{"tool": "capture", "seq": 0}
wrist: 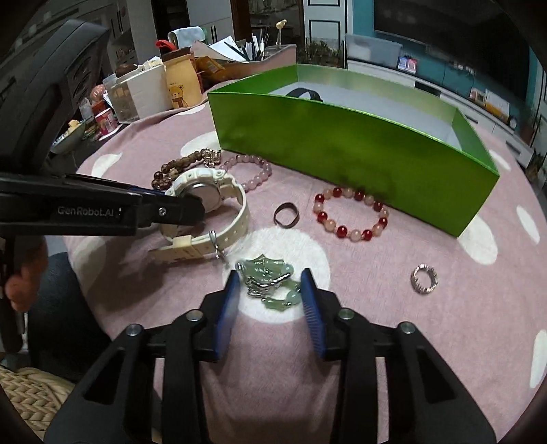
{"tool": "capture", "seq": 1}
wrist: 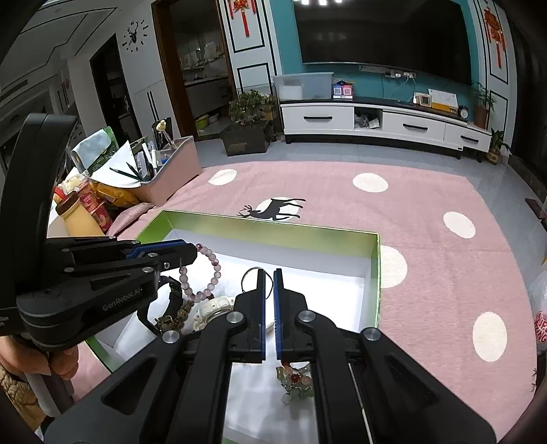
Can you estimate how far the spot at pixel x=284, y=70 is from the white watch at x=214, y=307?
Approx. 80.7 inches.
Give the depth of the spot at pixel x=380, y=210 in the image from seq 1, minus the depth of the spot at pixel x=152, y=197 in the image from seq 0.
8.1 inches.
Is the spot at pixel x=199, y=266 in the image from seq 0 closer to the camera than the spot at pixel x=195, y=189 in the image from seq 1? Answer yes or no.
Yes.
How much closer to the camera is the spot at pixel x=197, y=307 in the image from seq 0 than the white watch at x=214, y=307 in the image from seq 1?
2.4 inches.
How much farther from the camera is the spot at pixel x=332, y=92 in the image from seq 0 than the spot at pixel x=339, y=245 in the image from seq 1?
3.5 inches.
